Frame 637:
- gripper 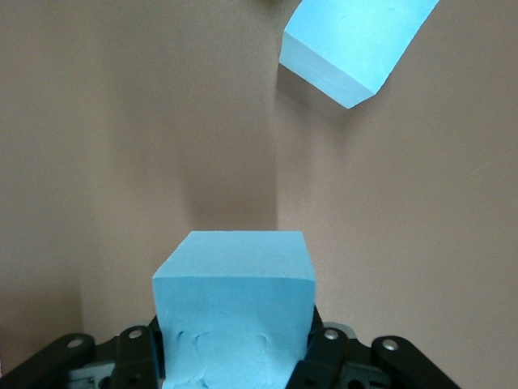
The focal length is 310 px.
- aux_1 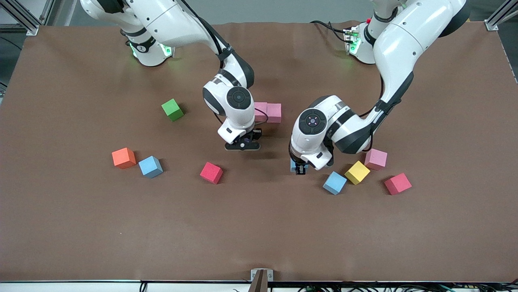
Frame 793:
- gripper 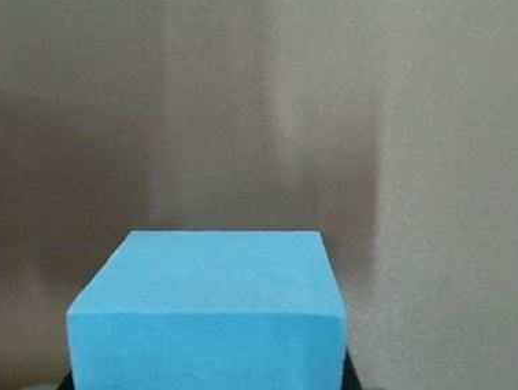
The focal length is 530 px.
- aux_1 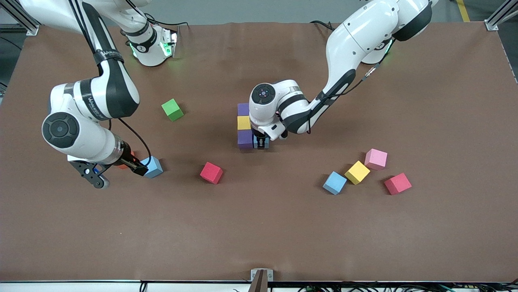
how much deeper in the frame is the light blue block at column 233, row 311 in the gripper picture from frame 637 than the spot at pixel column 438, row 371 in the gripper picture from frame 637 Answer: 0.022 m
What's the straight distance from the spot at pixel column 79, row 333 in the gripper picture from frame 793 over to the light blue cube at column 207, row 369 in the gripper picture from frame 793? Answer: 0.028 m
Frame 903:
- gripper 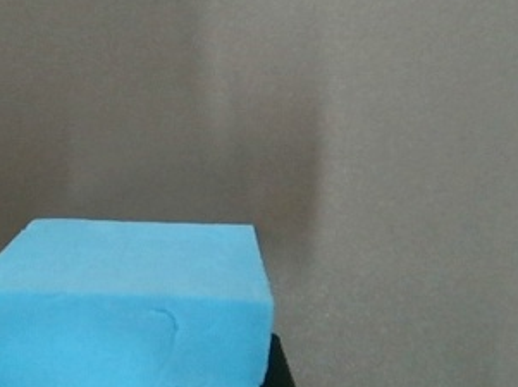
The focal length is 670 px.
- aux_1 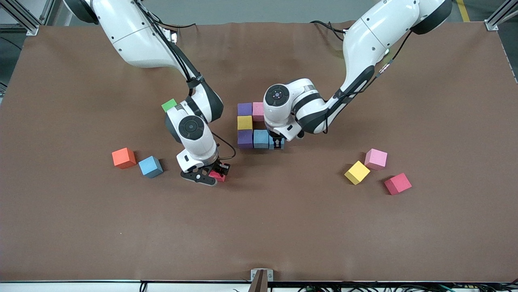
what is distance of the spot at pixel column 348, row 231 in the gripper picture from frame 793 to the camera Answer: 0.167 m
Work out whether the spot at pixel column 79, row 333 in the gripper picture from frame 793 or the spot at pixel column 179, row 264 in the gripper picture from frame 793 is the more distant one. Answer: the spot at pixel column 179, row 264 in the gripper picture from frame 793
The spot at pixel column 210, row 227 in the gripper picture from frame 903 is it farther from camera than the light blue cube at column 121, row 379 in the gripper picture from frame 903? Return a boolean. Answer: true
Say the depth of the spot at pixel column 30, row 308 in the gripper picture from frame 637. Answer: 0.251 m
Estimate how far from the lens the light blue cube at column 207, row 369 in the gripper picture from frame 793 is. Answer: 0.114 m
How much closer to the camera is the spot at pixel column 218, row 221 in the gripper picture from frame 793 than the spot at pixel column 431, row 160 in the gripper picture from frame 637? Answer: 0.066 m
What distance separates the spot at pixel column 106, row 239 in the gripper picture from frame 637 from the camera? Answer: 0.243 m
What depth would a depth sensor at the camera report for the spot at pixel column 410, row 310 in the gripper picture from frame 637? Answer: 0.249 m
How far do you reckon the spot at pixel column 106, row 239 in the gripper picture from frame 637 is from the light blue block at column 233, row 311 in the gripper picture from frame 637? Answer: 0.168 m
